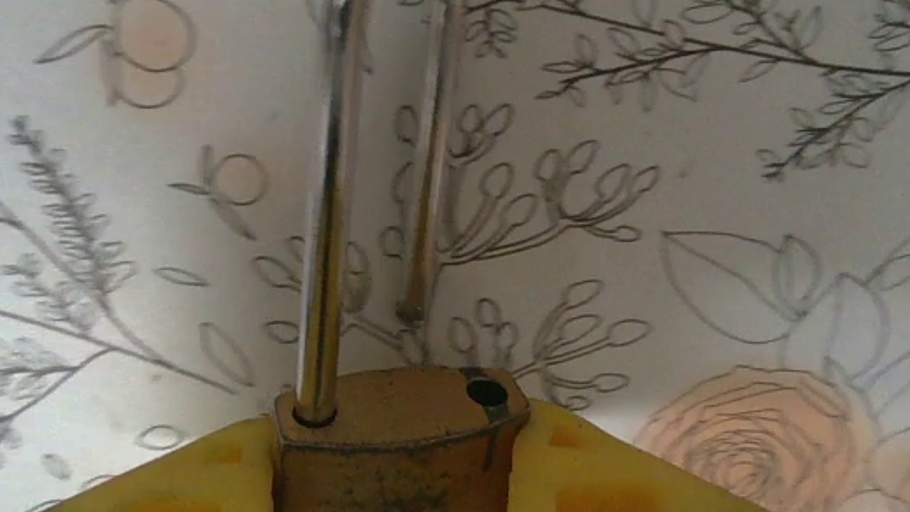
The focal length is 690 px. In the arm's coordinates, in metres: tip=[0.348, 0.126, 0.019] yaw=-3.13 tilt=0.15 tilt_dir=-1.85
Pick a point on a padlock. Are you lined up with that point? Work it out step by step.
Padlock: pixel (395, 479)
Where the gripper would land: (381, 451)
Offset right in the picture: about 0.001 m
Offset up in the picture: about 0.008 m (as if seen from straight overhead; perspective puts the point's pixel below the landing spot)
Picture right, in the arm's axes = (cos(yaw), sin(yaw)) = (cos(-3.13), sin(-3.13)) = (-1.000, -0.012)
Picture up, in the arm's axes = (-sin(yaw), cos(yaw)) = (0.012, -1.000)
Move = offset right * picture right + offset up * picture up = 0.001 * (-1.000, -0.012) + 0.008 * (0.012, -1.000) = (-0.001, -0.008) m
Goal = tip + move = (0.348, 0.126) + (-0.001, -0.008) = (0.347, 0.118) m
Distance to move = sqrt((-0.001)^2 + (-0.008)^2) = 0.008 m
Lined up (within 0.02 m)? 0.008 < 0.02, so yes
